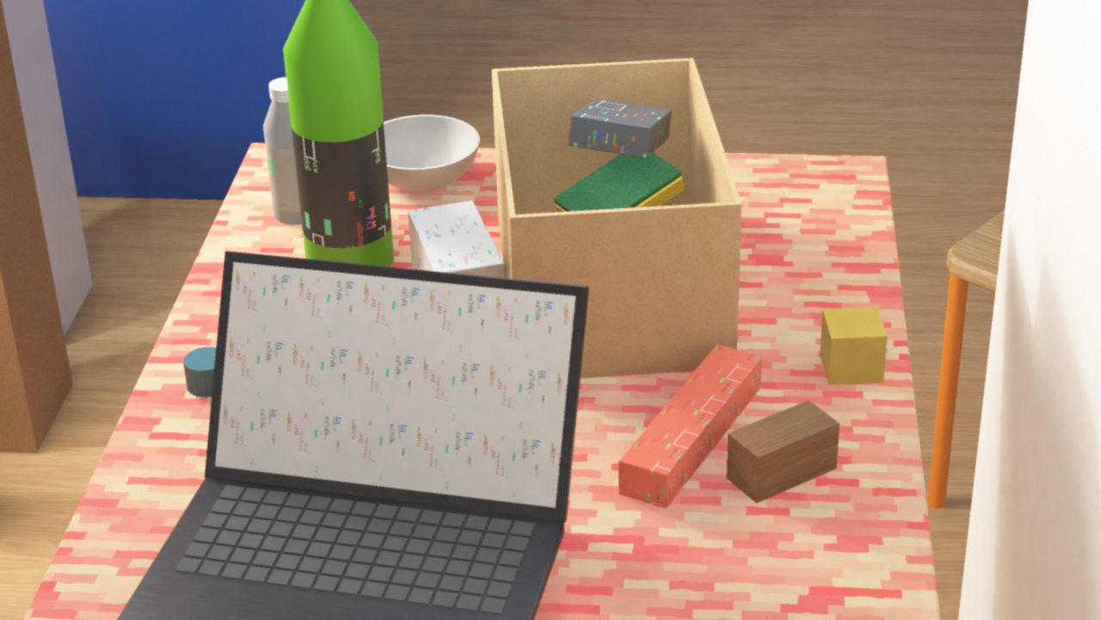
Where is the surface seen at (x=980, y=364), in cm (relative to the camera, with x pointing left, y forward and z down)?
(-76.1, 344.8, 9.7)

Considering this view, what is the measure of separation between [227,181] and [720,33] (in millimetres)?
1331

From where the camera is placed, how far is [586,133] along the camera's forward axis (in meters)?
1.830

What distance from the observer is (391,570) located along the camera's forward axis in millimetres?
1515

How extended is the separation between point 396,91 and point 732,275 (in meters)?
2.822

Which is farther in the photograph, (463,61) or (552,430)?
(463,61)

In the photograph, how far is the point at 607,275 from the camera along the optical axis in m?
1.703

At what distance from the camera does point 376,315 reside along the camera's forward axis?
1595mm

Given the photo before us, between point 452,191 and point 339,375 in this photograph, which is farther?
point 452,191

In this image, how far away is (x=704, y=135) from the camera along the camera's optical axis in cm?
185.0

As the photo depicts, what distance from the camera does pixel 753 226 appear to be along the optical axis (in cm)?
198.3

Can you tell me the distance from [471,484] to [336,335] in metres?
0.166

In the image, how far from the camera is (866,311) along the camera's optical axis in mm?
1750

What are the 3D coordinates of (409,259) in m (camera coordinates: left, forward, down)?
(0.141, 1.944, -0.050)

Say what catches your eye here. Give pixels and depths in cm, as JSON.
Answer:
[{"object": "block", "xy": [782, 451], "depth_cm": 158.4}, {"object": "cap", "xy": [199, 371], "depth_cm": 173.2}]

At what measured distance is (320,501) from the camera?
5.222 ft

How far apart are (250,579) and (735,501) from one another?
1.306 ft

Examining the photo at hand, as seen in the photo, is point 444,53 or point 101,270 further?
point 444,53
